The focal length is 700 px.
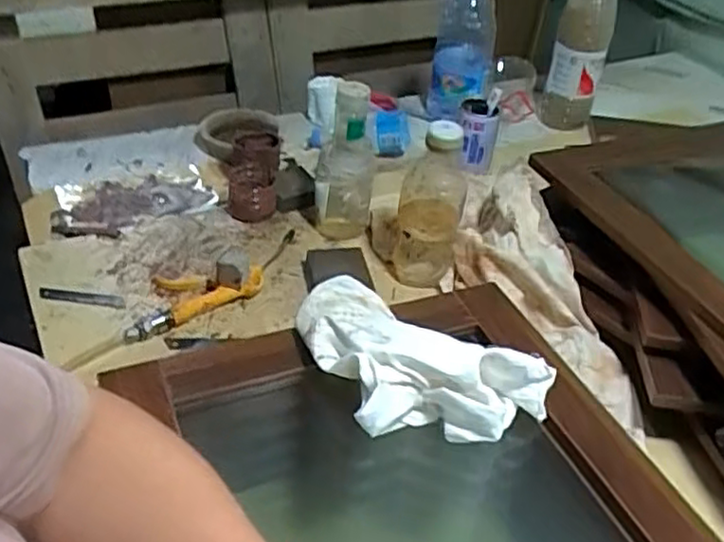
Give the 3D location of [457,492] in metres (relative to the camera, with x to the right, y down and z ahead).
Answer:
(0.075, 0.175, 0.556)

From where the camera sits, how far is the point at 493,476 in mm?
581

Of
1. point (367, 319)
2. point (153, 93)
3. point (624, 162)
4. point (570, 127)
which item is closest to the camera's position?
point (367, 319)

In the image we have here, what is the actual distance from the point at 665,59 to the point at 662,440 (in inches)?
35.73

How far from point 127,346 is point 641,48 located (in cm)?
108.3

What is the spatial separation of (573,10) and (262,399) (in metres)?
0.748

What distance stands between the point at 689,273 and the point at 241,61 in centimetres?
114.6

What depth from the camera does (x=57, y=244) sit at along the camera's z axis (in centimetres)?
89.7

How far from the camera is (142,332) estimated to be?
755 millimetres

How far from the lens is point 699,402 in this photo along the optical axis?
2.189 ft

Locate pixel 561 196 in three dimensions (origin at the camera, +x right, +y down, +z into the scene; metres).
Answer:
(0.239, -0.089, 0.844)

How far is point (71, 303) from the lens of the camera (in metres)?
0.806

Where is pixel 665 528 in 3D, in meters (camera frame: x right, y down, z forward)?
(0.203, 0.172, 0.471)

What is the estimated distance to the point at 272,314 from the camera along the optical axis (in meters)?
0.814

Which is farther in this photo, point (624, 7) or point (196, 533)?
point (624, 7)

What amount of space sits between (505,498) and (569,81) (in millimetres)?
764

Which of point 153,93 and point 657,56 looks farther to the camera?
point 153,93

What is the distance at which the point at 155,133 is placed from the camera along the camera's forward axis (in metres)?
1.157

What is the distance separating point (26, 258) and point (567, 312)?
0.643 metres

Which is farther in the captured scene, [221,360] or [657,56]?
[657,56]

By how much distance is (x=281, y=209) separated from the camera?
0.977 metres

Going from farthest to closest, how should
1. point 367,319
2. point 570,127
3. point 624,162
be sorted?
point 570,127
point 624,162
point 367,319

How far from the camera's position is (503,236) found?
81.0 cm
